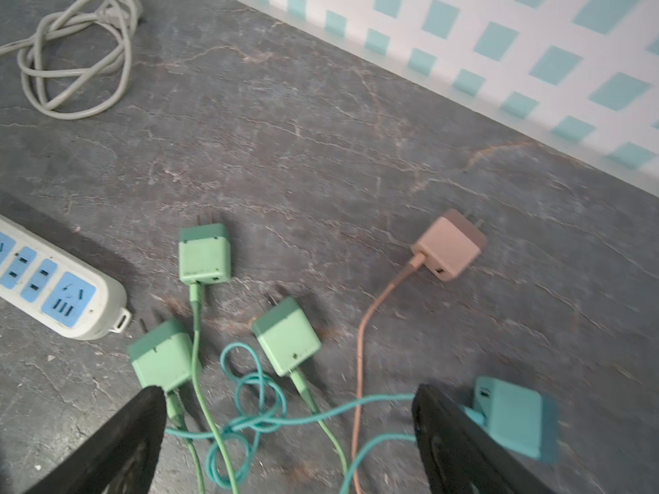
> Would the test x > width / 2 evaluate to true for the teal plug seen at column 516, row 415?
yes
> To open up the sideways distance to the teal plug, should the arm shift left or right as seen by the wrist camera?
left
